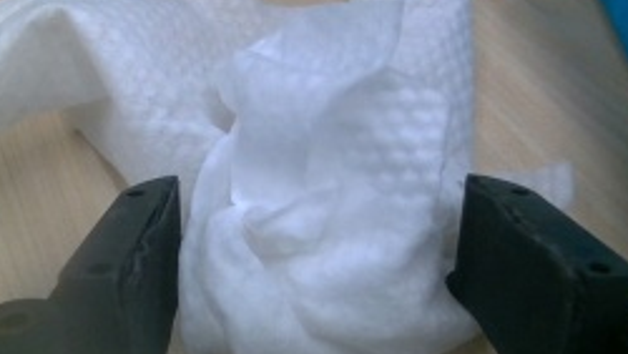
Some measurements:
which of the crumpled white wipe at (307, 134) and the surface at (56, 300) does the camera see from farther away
the crumpled white wipe at (307, 134)
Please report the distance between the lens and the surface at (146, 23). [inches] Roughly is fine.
4 in
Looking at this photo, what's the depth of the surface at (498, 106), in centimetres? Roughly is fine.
13 cm
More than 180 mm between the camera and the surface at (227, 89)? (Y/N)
N
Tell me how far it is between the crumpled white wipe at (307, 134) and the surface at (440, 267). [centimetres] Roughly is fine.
3 cm
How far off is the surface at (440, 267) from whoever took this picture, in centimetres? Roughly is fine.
9 cm
